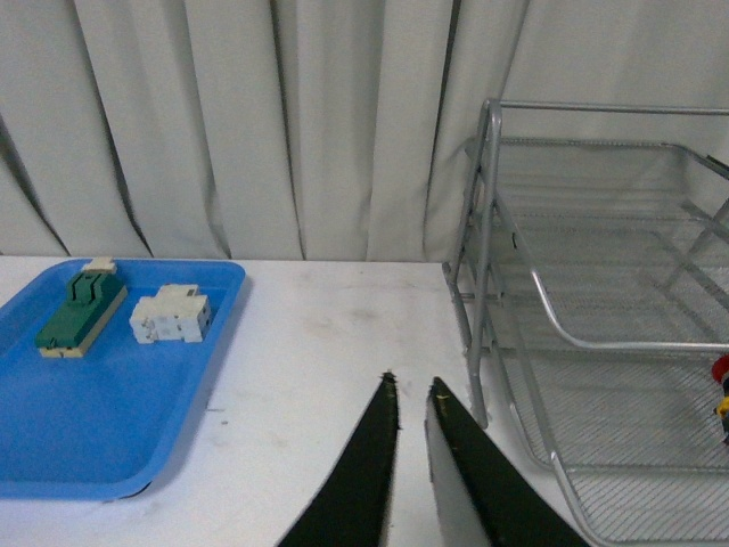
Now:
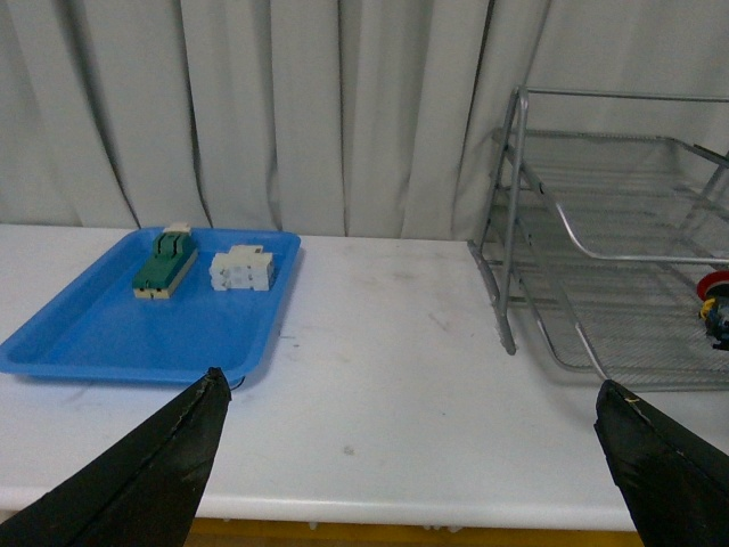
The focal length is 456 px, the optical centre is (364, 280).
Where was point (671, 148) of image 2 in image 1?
[679, 158]
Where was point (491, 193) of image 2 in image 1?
[465, 215]
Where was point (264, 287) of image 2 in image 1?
[197, 338]
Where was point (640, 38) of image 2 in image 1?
[645, 27]
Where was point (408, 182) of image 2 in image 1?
[370, 201]
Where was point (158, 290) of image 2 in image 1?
[68, 348]
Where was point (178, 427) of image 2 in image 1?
on the gripper
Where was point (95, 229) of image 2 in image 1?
[16, 258]
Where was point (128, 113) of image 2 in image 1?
[29, 129]
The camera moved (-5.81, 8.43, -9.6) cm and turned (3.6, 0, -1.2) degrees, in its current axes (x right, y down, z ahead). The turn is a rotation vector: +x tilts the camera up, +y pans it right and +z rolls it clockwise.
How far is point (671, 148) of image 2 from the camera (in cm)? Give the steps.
Same point in image 1: (679, 158)
Lens distortion: small
With the camera's turn undone = (679, 158) rotated by (-3.6, 0, 1.2) degrees = (677, 195)
Parallax in y = 195 − 148 = 47 px
Pixels from centre = 195 − 280 = -85 px
Depth = (focal length × move down − pixels from centre × move ahead) / parallax = (456 × 8.43 − (-85) × (-9.6)) / 47 = (3844.08 − 816) / 47 = 3028.08 / 47 = 64.4 cm
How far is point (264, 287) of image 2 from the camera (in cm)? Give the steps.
Same point in image 1: (197, 338)
Lens distortion: small
With the camera's turn undone = (197, 338) rotated by (-3.6, 0, 1.2) degrees = (194, 364)
Parallax in y = 364 − 287 = 77 px
Pixels from centre = 364 − 280 = 84 px
Depth = (focal length × move down − pixels from centre × move ahead) / parallax = (456 × 8.43 − 84 × (-9.6)) / 77 = (3844.08 − (-806.4)) / 77 = 4650.48 / 77 = 60.4 cm
